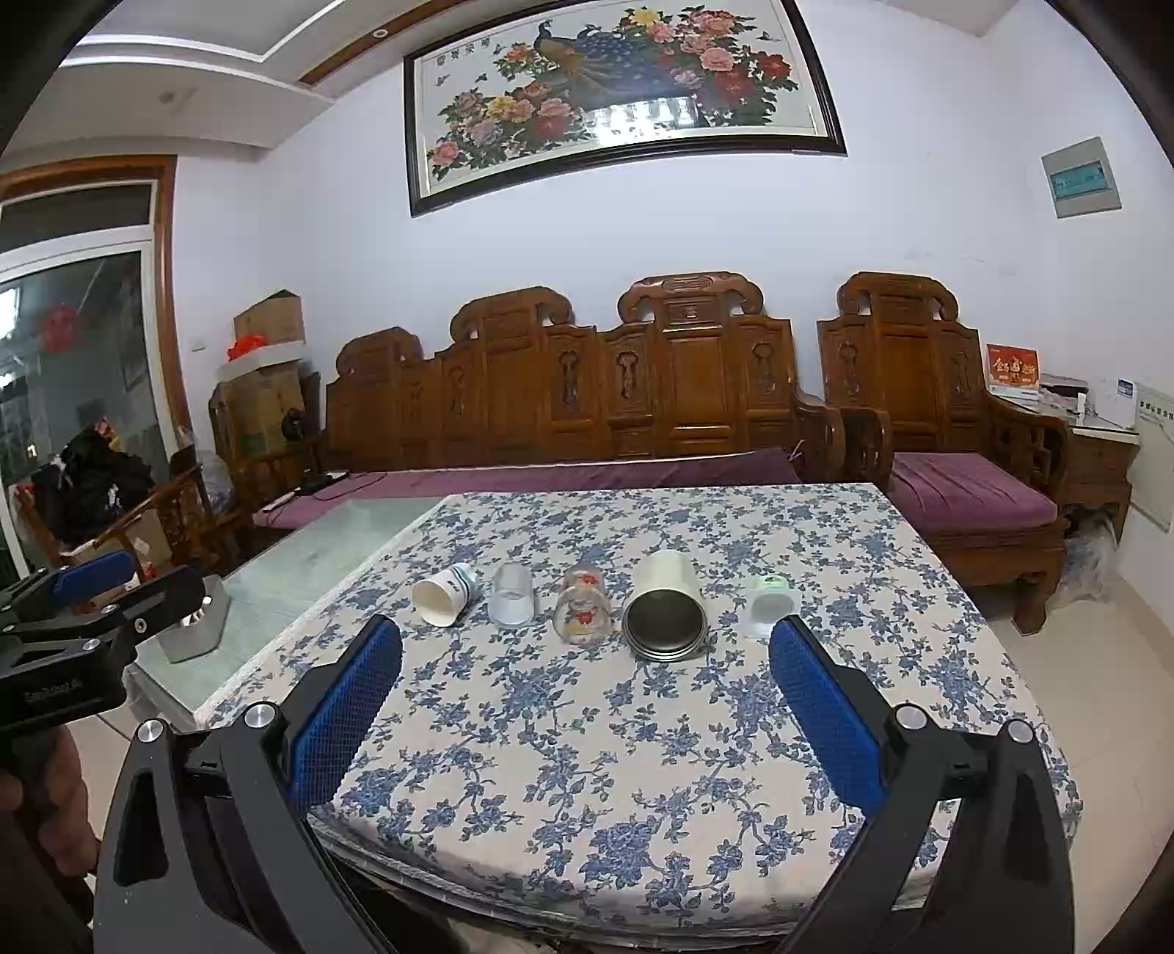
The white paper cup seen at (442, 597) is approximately 0.065 metres in width.
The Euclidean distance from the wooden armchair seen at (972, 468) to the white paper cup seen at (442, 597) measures 1.496 metres.
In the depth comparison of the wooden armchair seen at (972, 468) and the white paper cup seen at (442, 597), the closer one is the white paper cup.
